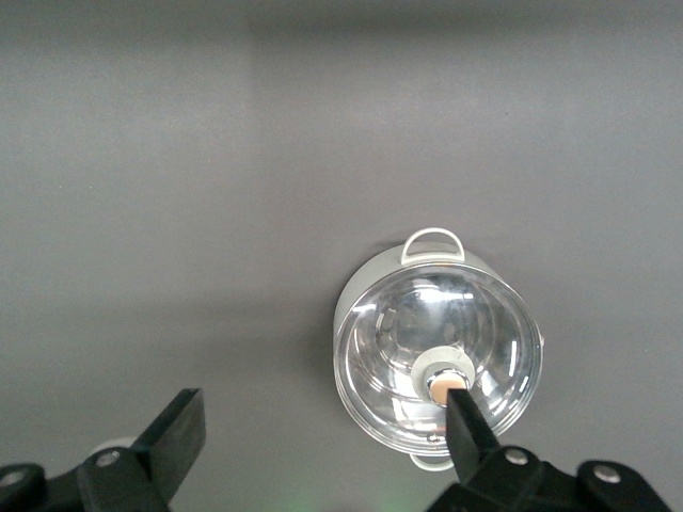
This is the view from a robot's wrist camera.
Does the point at (98, 314) appear deeper in the image than the point at (545, 40)? Yes or no?
Answer:
Yes
Does the point at (639, 56) appear deeper in the image than the point at (580, 380)? Yes or no?
Answer:
No
Let me know the depth of the point at (220, 120). Give it in centimeters.
Answer:
Approximately 54.8 centimetres
